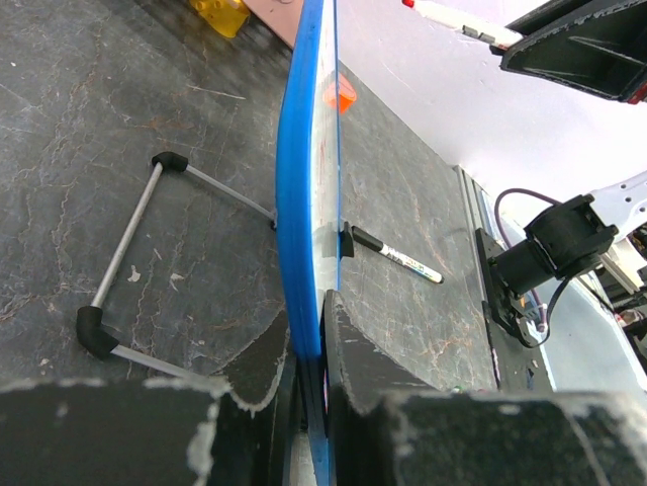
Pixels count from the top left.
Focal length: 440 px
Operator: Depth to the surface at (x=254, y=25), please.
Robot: 55.9cm
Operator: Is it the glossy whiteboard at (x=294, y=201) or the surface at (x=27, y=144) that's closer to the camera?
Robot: The glossy whiteboard at (x=294, y=201)
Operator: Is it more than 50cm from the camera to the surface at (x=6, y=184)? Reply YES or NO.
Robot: NO
